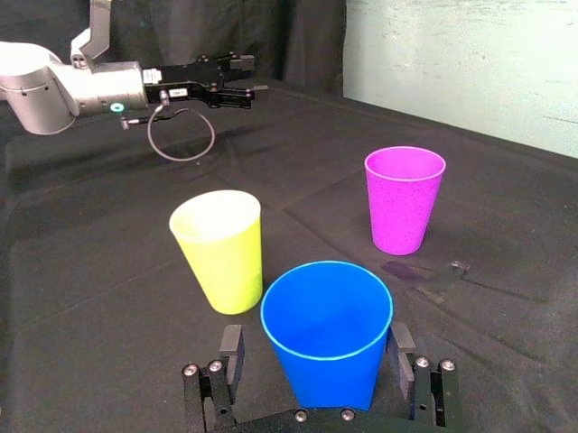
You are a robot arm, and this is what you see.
Operator: Estimate how far from the lens the point at (x=452, y=347) is. A rough figure will do.
Robot: about 0.24 metres
Operator: Estimate how far from the lens the point at (x=236, y=218) is. A rough figure will do.
Robot: about 0.28 metres
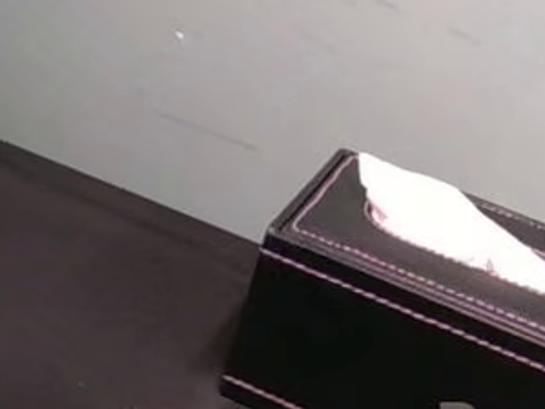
Operator: Estimate how far from the lens the point at (x=392, y=254) is. A rough figure will do.
Robot: about 0.32 metres
Operator: Estimate how far from the lens the point at (x=451, y=130) is. A rough figure will do.
Robot: about 0.67 metres
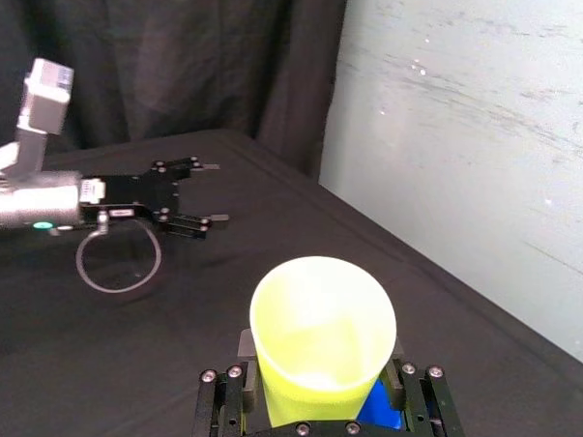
Operator: Estimate how far from the lens the point at (x=102, y=261) is. A rough figure will do.
Robot: about 0.49 metres
Operator: Estimate how far from the lens the point at (x=397, y=224) is. A rough figure will do.
Robot: about 0.93 metres
